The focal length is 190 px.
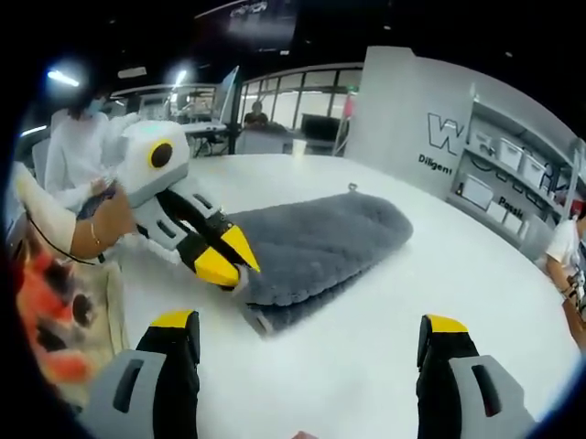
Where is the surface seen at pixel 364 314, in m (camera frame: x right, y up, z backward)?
(0.067, -0.095, -0.191)

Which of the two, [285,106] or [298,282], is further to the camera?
[285,106]

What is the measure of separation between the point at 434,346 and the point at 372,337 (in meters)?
0.116

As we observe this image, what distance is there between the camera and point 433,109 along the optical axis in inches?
70.90

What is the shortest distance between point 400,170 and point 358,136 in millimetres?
805

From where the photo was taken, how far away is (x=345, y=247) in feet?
0.830

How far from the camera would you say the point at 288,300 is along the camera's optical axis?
0.168 m

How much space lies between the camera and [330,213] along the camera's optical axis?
12.85 inches

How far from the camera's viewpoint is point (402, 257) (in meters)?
0.302

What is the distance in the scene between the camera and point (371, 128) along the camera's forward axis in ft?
8.051

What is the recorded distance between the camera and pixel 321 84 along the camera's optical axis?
3.434 m

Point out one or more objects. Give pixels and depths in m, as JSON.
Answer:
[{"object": "folded towel", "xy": [317, 246], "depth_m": 0.246}, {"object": "white table", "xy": [385, 338], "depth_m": 0.163}]

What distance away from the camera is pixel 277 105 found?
451.2cm

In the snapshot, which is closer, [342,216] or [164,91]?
[342,216]

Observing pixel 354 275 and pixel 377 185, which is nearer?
pixel 354 275

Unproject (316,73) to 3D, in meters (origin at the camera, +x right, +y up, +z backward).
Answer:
(0.296, 3.577, -3.417)

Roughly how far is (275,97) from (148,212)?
18.842ft

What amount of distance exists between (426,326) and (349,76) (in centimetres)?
430.8
